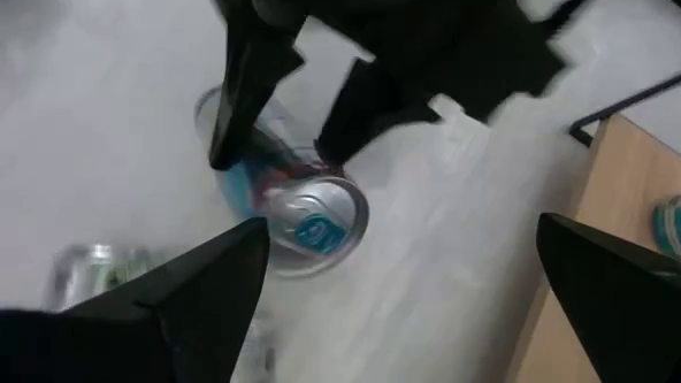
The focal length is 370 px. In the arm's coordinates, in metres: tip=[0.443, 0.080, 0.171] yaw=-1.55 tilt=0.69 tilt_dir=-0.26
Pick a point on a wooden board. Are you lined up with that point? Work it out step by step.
Wooden board: at (640, 174)
Where the gripper would land, going straight down: (328, 271)
Error right in the image ≈ 0.237 m
Error up in the image ≈ 0.074 m
Image right, in the arm's axes = (cos(yaw), sin(yaw)) = (cos(-1.55), sin(-1.55)) = (0.021, -1.000)
Image up, in the arm's axes = (-sin(yaw), cos(yaw)) = (1.000, 0.021)
Move = error right * image right + error up * image up = 0.237 * (0.021, -1.000) + 0.074 * (1.000, 0.021) = (0.079, -0.235) m
Target = tip + move = (0.443, 0.080) + (0.079, -0.235) = (0.522, -0.155) m
Length of the move = sqrt(0.079^2 + (-0.235)^2) = 0.248 m
Lined up (within 0.02 m)? 0.248 >= 0.02, so no
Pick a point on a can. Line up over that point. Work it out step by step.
Can: at (282, 186)
Where the gripper would land, going straight down: (328, 271)
Error right in the image ≈ -0.035 m
Error up in the image ≈ 0.030 m
Image right, in the arm's axes = (cos(yaw), sin(yaw)) = (cos(-1.55), sin(-1.55)) = (0.021, -1.000)
Image up, in the arm's axes = (-sin(yaw), cos(yaw)) = (1.000, 0.021)
Move = error right * image right + error up * image up = -0.035 * (0.021, -1.000) + 0.030 * (1.000, 0.021) = (0.029, 0.036) m
Target = tip + move = (0.443, 0.080) + (0.029, 0.036) = (0.472, 0.116) m
Length of the move = sqrt(0.029^2 + 0.036^2) = 0.046 m
Lined up before moving (within 0.02 m)? 0.046 >= 0.02, so no
